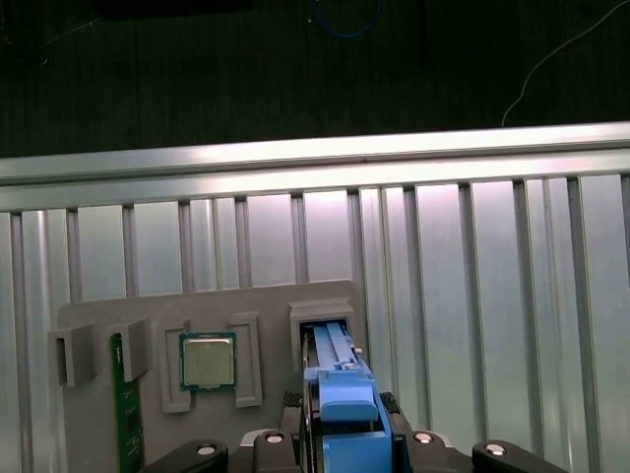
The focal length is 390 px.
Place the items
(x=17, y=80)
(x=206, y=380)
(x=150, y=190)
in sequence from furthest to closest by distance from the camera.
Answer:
(x=17, y=80)
(x=150, y=190)
(x=206, y=380)

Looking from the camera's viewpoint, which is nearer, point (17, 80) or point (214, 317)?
point (214, 317)

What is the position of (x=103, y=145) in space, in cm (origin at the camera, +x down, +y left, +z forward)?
(-27.1, 59.9, 109.5)

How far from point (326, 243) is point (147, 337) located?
0.134 meters

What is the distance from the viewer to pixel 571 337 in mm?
274

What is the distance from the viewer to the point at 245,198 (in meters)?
0.273

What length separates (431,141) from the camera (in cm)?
27.4

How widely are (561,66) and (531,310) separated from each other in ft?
3.858

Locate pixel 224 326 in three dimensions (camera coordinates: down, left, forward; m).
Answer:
(0.057, 0.060, 0.259)

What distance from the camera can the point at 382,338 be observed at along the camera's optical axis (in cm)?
27.1

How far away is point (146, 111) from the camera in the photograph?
109.7 centimetres

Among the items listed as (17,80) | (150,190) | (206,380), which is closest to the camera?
(206,380)

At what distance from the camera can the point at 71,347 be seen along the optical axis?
23.7 centimetres

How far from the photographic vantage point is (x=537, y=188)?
0.276 metres

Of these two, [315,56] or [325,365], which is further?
[315,56]

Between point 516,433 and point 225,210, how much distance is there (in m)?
0.257

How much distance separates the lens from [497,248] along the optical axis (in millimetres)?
275

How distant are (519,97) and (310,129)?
2.028 feet

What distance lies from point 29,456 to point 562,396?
374 millimetres

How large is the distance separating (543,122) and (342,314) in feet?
3.869

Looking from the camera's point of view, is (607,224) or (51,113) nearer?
(607,224)

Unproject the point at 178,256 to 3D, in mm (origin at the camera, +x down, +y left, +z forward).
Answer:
(11, 94, 269)

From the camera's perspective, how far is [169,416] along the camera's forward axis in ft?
0.847
